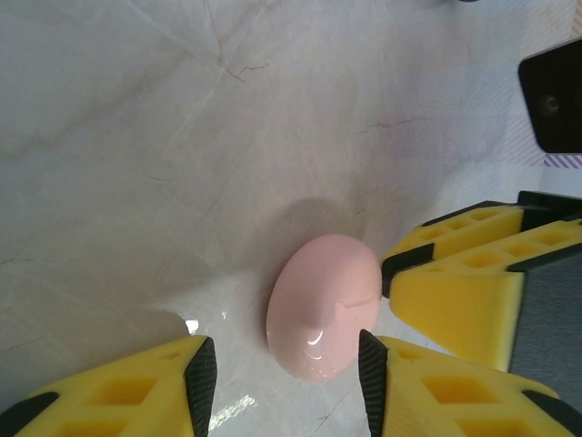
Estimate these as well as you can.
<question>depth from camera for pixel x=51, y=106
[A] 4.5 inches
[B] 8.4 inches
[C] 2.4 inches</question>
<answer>[C] 2.4 inches</answer>
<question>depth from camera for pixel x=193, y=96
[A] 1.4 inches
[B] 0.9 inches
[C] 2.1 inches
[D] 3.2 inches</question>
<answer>[D] 3.2 inches</answer>
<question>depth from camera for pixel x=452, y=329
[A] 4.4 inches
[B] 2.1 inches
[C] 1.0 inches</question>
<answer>[A] 4.4 inches</answer>
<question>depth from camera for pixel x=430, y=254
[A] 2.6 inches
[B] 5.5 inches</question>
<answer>[B] 5.5 inches</answer>
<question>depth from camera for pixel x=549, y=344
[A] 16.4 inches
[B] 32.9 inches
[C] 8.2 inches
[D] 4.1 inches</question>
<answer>[D] 4.1 inches</answer>
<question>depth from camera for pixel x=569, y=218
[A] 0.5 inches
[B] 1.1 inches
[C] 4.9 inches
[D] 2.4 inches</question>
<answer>[C] 4.9 inches</answer>
